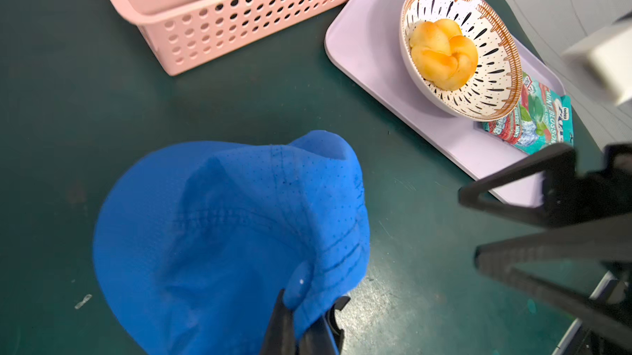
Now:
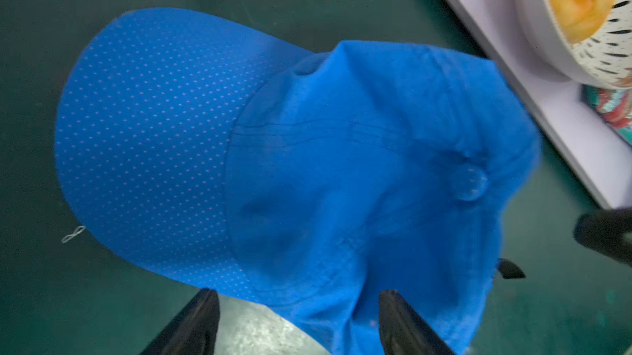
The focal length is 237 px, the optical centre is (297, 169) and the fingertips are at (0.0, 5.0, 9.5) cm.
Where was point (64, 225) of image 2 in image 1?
[76, 296]
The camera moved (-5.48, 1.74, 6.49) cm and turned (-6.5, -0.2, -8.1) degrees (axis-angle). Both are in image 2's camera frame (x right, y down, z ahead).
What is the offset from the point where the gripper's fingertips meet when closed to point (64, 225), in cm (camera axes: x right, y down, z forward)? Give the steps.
In image 1: (76, 296)
Lens distortion: small, but non-square pixels can throw off triangulation
Depth ≈ 13.5 cm
Right of the camera ≈ -13.3 cm
Down from the camera ≈ 3.0 cm
From the fingertips = (right, down, depth) - fingertips = (-13.3, 3.0, 13.5) - (0.0, 5.0, 9.5) = (-13.3, -2.0, 4.0) cm
Between the fingers? no
